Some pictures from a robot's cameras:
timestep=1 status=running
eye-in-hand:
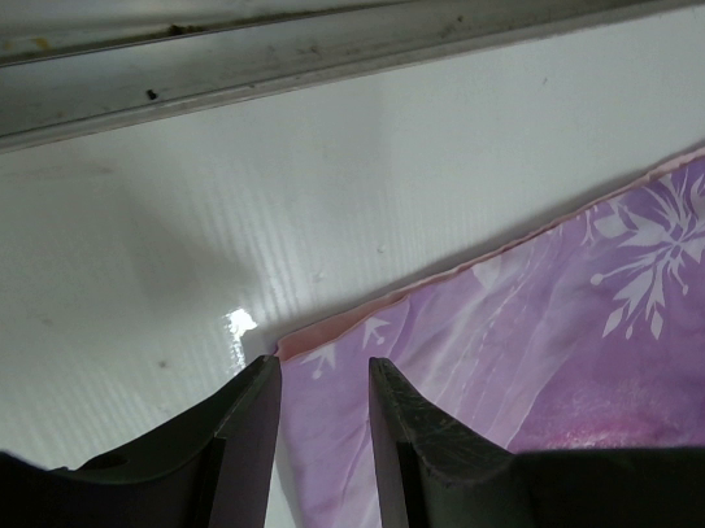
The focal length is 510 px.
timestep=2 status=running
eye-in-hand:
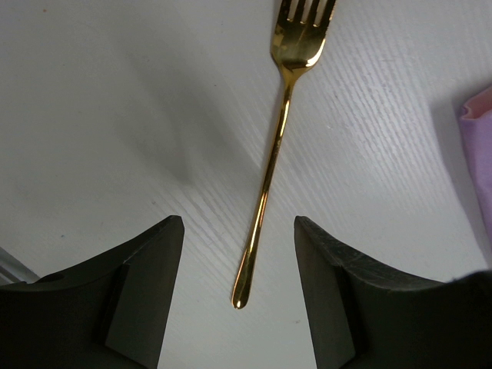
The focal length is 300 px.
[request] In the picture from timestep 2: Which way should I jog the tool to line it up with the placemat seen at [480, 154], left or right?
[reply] right
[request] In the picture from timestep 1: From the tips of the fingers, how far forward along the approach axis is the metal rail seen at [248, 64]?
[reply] 7.2 centimetres
